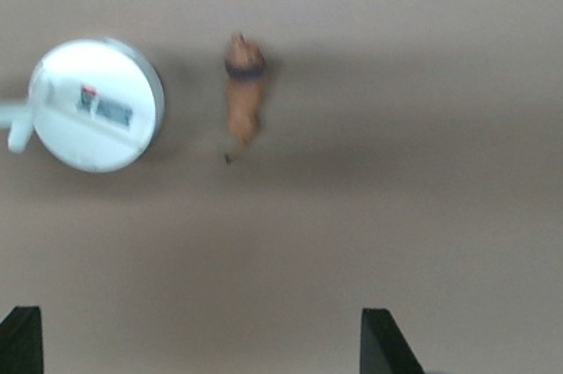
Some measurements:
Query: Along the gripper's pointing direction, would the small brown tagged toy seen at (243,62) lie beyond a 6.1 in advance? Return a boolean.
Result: True
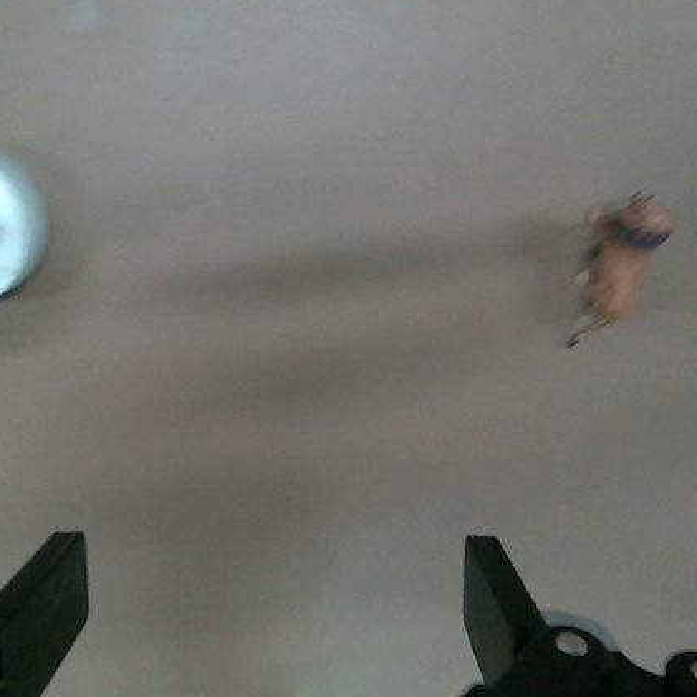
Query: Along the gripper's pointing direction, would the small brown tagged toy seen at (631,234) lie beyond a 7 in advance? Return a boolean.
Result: True
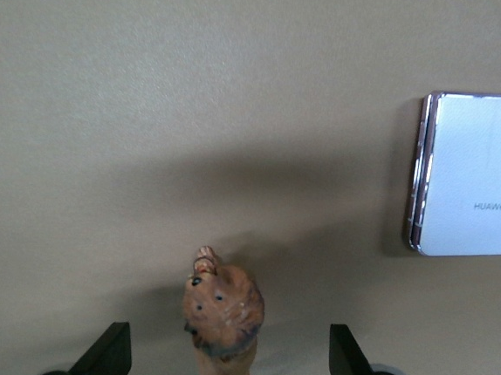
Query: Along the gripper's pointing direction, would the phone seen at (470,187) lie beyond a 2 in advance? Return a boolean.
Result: False
